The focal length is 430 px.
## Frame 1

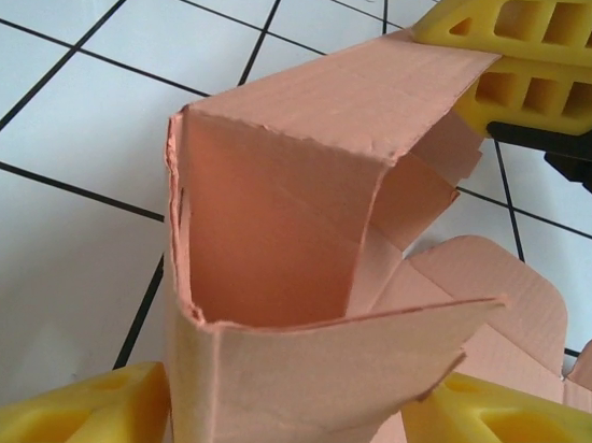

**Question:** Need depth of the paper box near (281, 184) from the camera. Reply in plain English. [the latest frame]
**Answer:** Its depth is about 6.5 centimetres.

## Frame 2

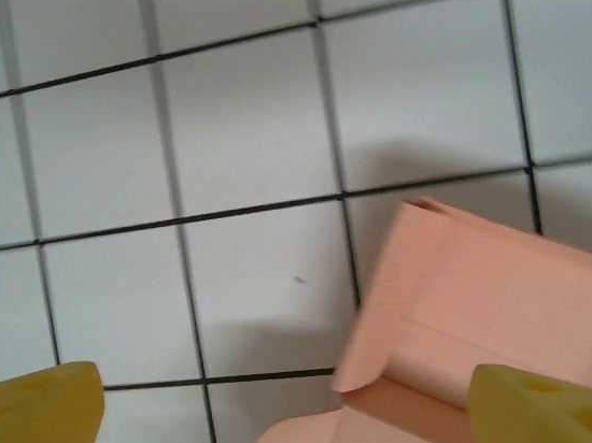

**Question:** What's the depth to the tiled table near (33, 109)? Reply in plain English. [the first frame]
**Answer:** I'd estimate 21.6 centimetres.

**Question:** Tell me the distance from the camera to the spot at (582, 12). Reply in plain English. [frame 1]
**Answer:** I'd estimate 11.8 centimetres.

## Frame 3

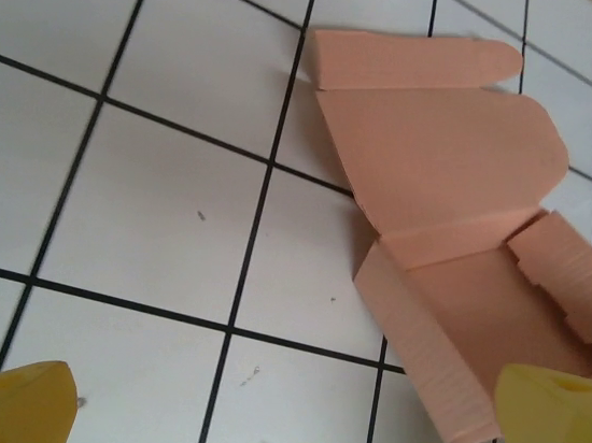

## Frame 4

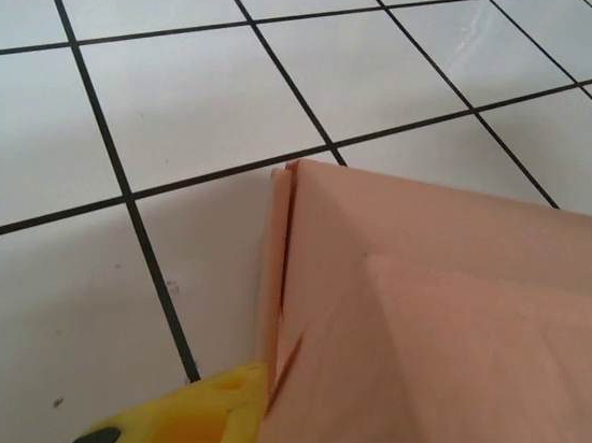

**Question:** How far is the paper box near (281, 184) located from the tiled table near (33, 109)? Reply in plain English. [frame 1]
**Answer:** About 20.9 centimetres, straight-line.

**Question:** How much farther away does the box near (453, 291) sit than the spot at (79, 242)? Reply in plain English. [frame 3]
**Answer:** Estimated 8.8 centimetres.

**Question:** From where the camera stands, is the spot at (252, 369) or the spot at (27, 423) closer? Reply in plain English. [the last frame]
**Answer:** The nearer one is the spot at (252, 369).

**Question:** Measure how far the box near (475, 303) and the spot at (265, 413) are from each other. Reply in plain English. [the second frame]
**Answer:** It comes to 13.8 centimetres.

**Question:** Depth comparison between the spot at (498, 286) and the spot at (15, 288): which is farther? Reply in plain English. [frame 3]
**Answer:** I think the spot at (498, 286).

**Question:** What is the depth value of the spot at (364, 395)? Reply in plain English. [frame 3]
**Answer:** I'd estimate 25.4 centimetres.

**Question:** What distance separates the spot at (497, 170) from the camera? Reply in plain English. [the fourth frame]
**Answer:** The camera is 23.2 centimetres from the spot at (497, 170).

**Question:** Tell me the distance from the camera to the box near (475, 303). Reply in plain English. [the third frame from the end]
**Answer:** 23.6 centimetres from the camera.

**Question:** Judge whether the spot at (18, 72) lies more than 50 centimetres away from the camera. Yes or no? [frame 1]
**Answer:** No

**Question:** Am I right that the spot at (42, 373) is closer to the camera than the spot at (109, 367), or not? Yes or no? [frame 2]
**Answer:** Yes

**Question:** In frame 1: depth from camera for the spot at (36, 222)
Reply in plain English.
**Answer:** Looks like 18.0 centimetres.

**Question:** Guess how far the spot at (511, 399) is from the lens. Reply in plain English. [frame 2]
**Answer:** 7.9 centimetres, roughly.

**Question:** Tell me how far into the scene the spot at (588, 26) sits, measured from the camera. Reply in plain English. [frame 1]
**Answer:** Approximately 11.9 centimetres.

